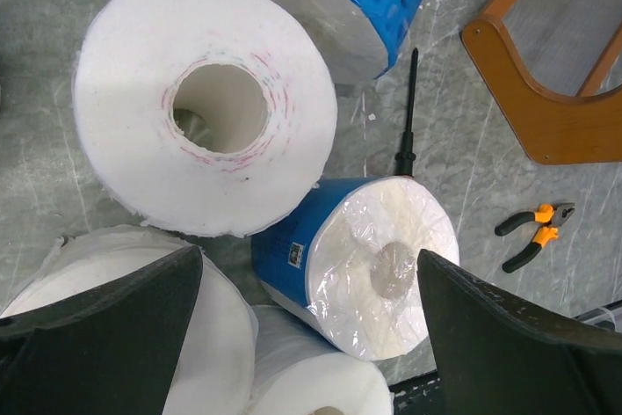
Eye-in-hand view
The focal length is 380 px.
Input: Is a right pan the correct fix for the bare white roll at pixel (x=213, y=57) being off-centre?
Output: no
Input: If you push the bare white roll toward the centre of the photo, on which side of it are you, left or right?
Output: left
